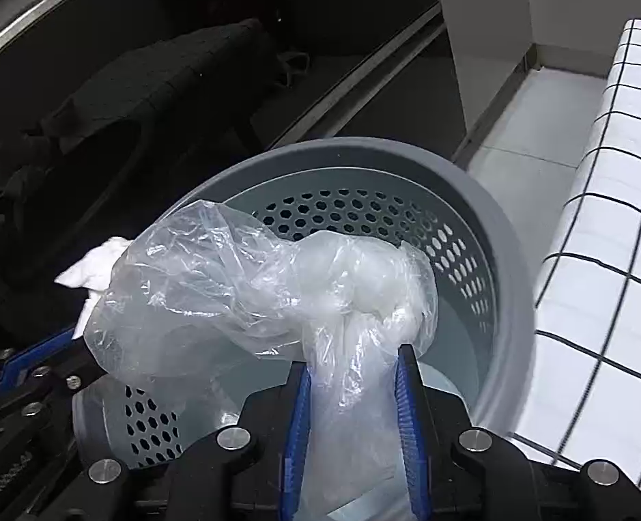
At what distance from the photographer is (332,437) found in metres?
0.126

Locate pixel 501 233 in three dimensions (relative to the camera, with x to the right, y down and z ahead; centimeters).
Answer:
(8.1, -1.2, 17.7)

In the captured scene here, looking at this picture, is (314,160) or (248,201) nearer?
(314,160)

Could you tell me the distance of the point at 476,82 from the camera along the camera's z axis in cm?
75.1

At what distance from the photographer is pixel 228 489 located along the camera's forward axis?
0.213ft

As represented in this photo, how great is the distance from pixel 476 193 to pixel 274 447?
16.4cm

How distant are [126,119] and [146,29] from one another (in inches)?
3.06

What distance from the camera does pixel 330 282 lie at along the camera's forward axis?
134 millimetres

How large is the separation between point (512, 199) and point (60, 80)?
77.1 centimetres

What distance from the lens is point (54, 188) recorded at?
0.284 m

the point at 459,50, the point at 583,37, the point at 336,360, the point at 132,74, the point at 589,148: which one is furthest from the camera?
the point at 583,37

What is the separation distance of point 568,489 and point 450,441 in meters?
0.027

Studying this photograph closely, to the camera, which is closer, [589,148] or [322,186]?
[589,148]

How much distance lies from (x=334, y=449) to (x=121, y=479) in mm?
78

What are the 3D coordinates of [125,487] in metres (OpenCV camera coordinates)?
(-0.037, 0.041, 0.063)

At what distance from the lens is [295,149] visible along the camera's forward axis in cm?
28.6

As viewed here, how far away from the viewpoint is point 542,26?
889 mm

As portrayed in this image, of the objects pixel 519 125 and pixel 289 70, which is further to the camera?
pixel 519 125

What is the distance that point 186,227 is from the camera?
138 millimetres

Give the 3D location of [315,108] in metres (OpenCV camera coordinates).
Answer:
(-0.008, -0.173, 0.458)

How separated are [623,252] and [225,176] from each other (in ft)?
0.848

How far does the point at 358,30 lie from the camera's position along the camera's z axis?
1.526 ft

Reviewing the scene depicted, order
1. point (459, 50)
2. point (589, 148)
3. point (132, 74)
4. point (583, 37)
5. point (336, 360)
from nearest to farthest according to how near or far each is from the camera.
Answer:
point (336, 360)
point (589, 148)
point (132, 74)
point (459, 50)
point (583, 37)
